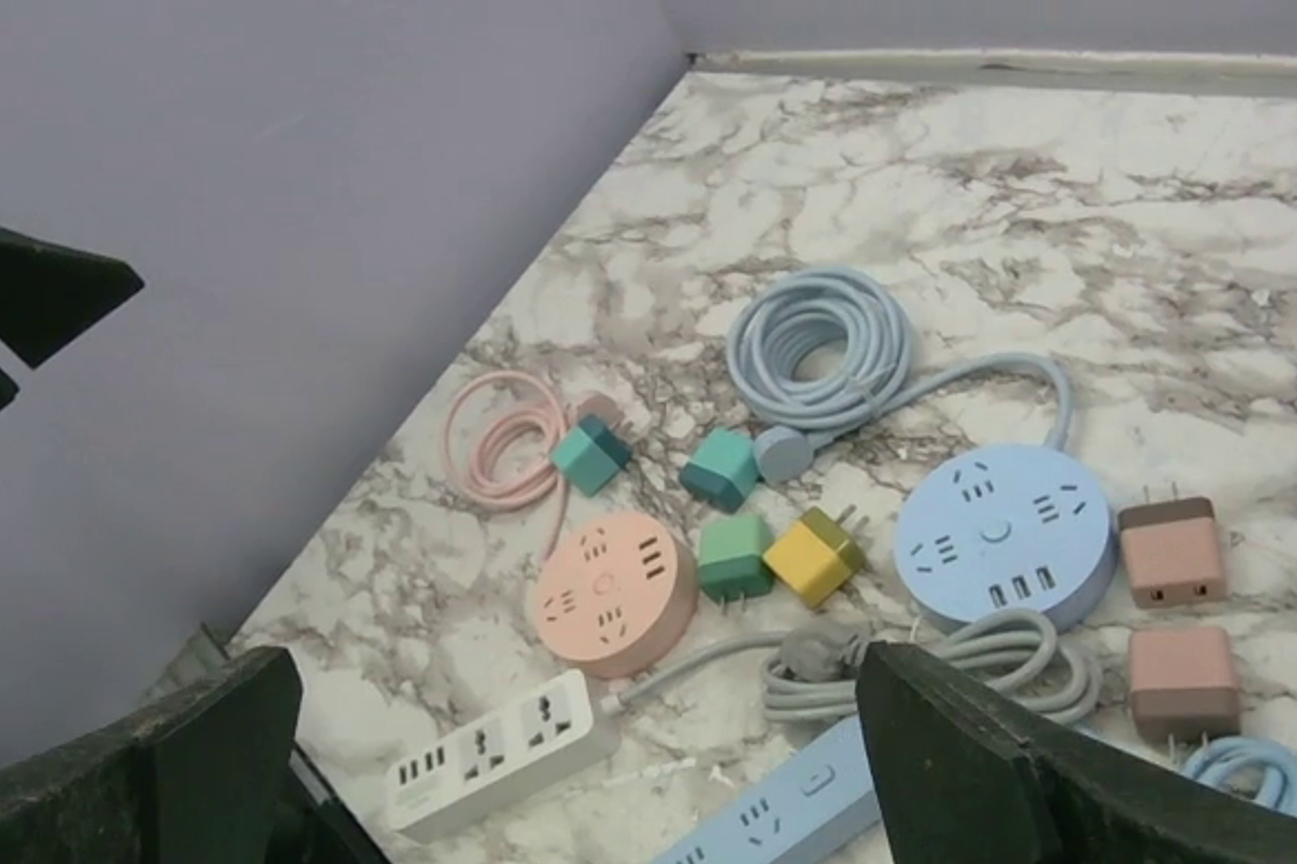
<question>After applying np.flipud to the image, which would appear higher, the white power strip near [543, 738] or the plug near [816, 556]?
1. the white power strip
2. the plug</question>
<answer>1</answer>
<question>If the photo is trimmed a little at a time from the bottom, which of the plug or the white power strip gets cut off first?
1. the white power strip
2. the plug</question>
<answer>1</answer>
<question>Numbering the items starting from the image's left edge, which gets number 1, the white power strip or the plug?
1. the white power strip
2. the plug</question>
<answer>1</answer>
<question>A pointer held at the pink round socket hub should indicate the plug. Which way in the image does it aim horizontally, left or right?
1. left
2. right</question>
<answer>2</answer>
